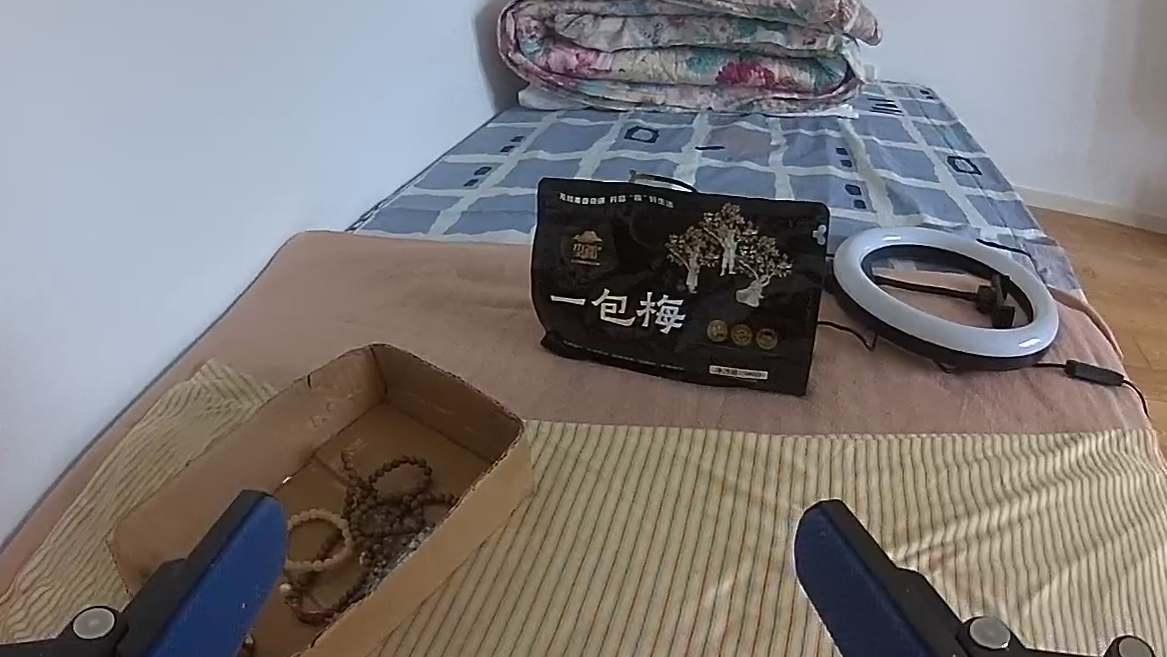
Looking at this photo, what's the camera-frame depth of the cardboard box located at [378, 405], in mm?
489 mm.
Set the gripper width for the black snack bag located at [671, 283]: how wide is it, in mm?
149 mm.
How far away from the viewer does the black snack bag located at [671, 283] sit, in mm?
475 mm.
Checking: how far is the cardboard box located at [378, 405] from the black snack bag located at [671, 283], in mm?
255 mm.
